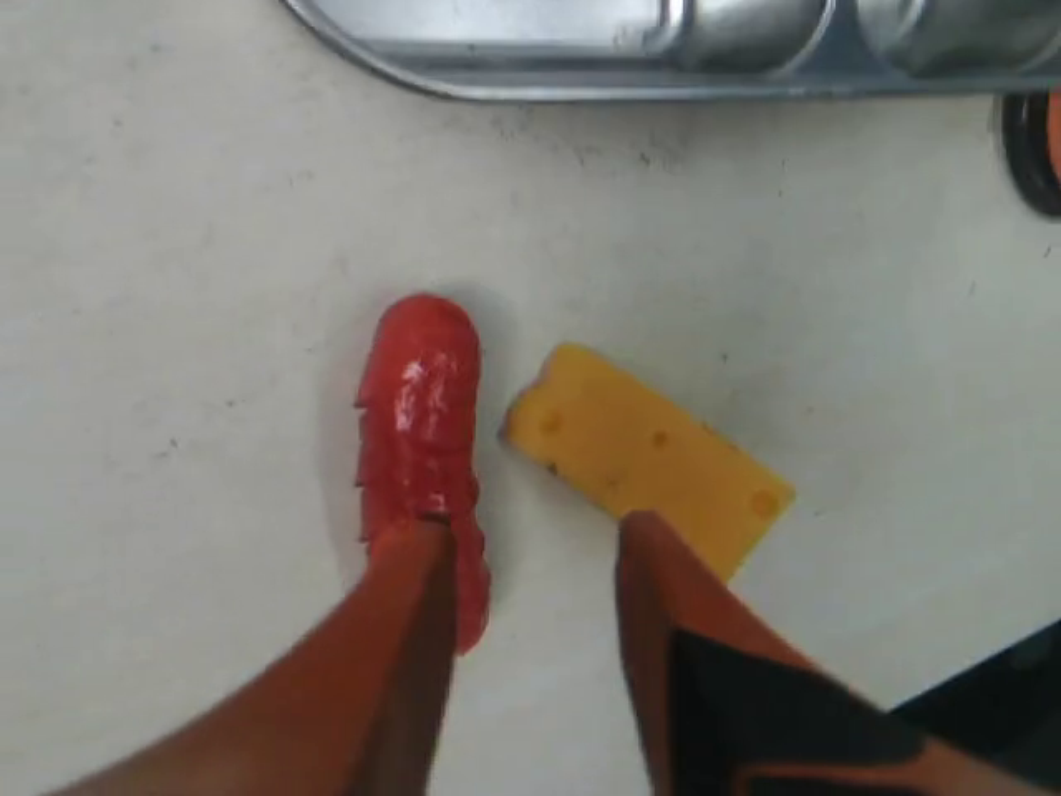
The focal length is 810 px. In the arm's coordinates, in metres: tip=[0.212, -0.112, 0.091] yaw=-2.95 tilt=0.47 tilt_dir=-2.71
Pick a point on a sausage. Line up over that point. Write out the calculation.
Sausage: pixel (423, 415)
Where the gripper would land: (387, 427)
Gap right in the image ~ 0.008 m
Gap up in the image ~ 0.003 m
Image right, in the arm's axes = (cos(yaw), sin(yaw)) = (cos(-2.95), sin(-2.95)) = (-0.982, -0.190)
Image up, in the arm's axes = (-sin(yaw), cos(yaw)) = (0.190, -0.982)
Move = gap right * image right + gap up * image up = 0.008 * (-0.982, -0.190) + 0.003 * (0.190, -0.982) = (-0.007, -0.004) m
New position = tip + move = (0.212, -0.112) + (-0.007, -0.004) = (0.205, -0.116) m
Length of the move = sqrt((-0.007)**2 + (-0.004)**2) = 0.008 m
Lined up before the move (within 0.02 m)? 0.008 < 0.02, so yes
